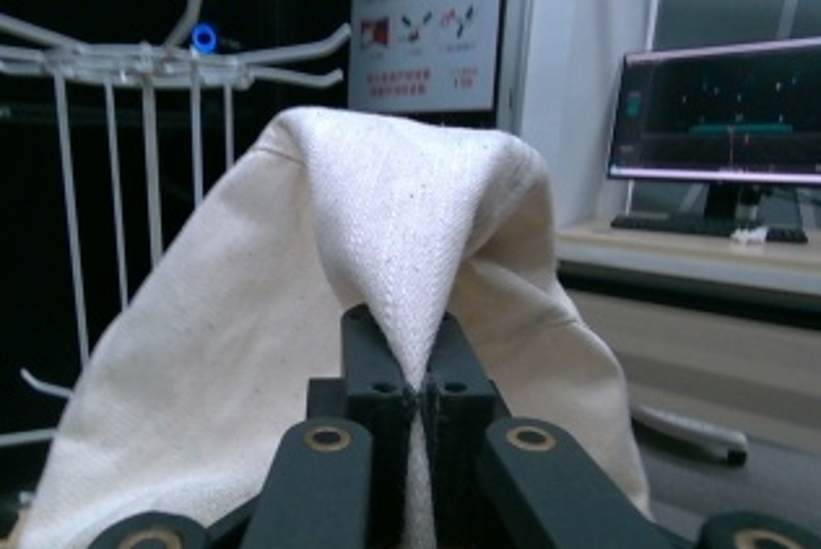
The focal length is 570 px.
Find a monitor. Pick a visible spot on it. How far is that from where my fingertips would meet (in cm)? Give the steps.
Where the fingertips would meet: at (389, 344), depth ≈ 11.2 cm
Monitor: at (757, 113), depth ≈ 137.8 cm
Forward = object depth - fingertip depth = 137.8 - 11.2 = 126.6 cm
Right of the fingertips ≈ 100.7 cm
Down from the fingertips ≈ -49.5 cm
Distance = √(forward² + right² + down²) = √(126.6² + 100.7² + (-49.5)²) = 169.2 cm
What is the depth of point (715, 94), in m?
1.43
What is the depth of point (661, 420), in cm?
174.2
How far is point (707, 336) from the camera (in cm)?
125.8
